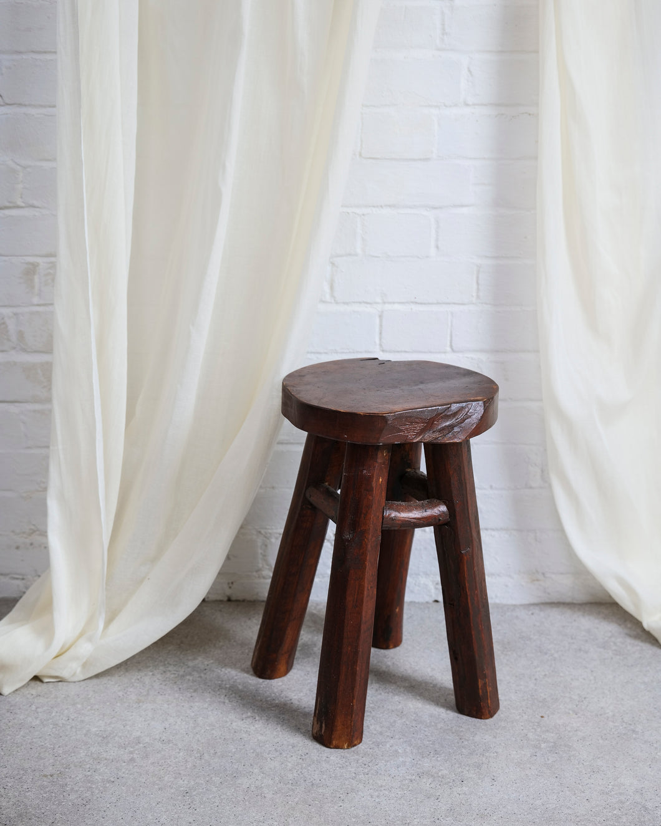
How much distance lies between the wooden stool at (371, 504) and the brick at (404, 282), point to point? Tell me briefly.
roughly 1.4 ft

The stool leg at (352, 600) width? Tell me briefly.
It measures about 0.2 ft.

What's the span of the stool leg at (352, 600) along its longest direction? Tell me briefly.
I'd say 1.3 ft.

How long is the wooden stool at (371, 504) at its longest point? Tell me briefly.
That's around 1.7 ft.

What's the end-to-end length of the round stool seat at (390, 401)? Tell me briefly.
Around 0.9 ft, longest side.

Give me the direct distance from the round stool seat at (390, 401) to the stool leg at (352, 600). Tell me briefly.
I'd say 0.9 ft.

